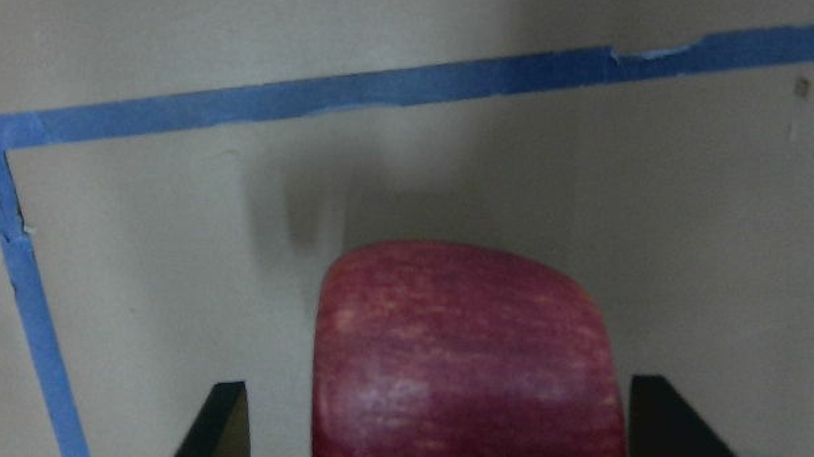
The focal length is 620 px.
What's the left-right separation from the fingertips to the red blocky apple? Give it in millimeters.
Right: 4 mm.
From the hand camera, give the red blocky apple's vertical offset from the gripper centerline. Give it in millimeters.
Up: 20 mm.
